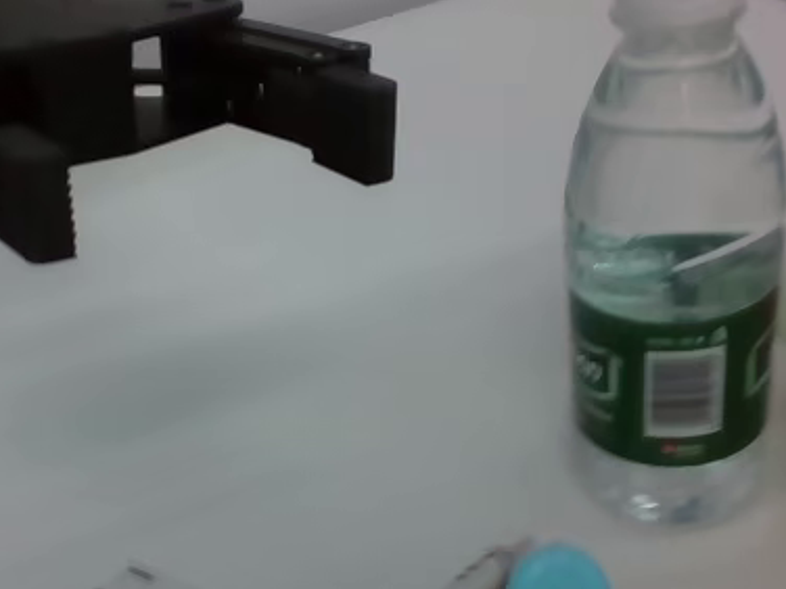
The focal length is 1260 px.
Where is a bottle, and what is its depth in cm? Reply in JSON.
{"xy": [676, 239], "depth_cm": 33.8}
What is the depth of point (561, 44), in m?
0.697
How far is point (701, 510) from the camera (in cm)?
39.3
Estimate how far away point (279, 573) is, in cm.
41.4
